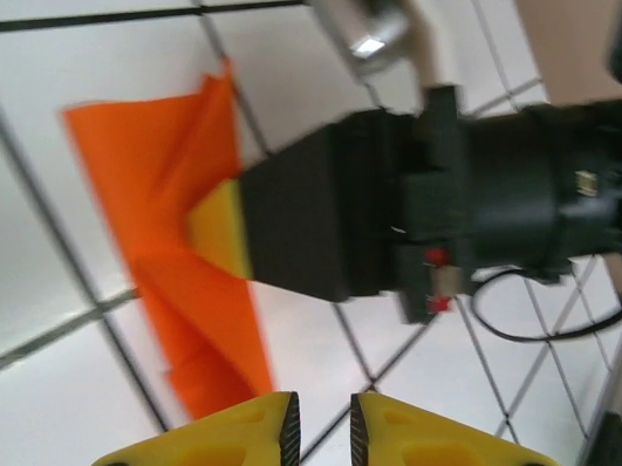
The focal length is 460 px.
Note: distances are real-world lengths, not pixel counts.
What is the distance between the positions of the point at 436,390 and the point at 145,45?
23.7cm

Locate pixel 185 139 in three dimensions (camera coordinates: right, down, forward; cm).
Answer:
(-5.2, -3.9, 19.5)

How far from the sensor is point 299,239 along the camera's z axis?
15.4 cm

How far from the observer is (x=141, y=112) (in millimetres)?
184

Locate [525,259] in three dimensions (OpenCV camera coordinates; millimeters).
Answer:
(75, 9, 160)

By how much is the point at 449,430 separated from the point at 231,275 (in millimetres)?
134

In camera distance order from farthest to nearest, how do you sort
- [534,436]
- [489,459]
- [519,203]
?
[534,436] → [519,203] → [489,459]

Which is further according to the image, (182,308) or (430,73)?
(182,308)

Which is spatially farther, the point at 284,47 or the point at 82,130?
the point at 284,47

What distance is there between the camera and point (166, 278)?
0.577 feet

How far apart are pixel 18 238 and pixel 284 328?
0.11 meters

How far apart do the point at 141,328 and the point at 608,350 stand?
0.49 m

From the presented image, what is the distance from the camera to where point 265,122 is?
22.6cm

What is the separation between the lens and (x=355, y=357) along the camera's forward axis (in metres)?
0.23

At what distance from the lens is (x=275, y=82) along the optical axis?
0.774ft

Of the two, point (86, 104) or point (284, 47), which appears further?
point (284, 47)

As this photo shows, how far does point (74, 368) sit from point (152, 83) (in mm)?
113

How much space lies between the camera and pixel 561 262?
0.16 m

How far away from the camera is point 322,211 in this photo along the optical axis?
0.498 ft

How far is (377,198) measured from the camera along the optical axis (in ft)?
0.51

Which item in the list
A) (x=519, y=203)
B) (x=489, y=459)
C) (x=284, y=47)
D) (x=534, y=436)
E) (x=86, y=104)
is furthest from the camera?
(x=534, y=436)

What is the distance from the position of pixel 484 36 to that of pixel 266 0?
25.3cm

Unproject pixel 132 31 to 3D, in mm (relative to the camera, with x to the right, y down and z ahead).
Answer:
(-72, -82, 190)
